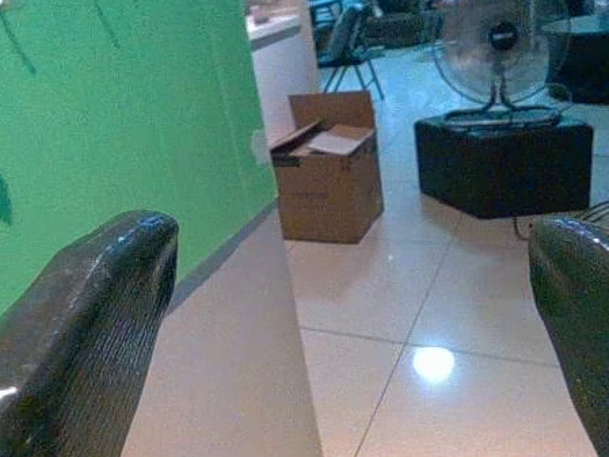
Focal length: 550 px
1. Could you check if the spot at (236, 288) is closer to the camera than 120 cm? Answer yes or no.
Yes.
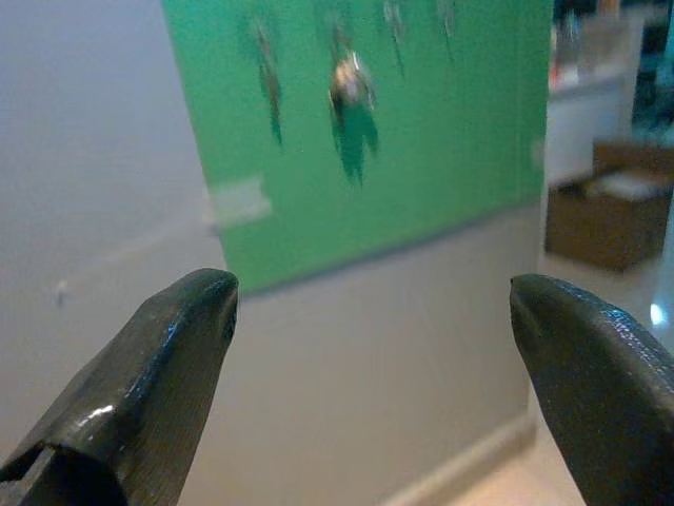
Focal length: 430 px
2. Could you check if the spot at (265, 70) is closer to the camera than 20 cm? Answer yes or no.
No.
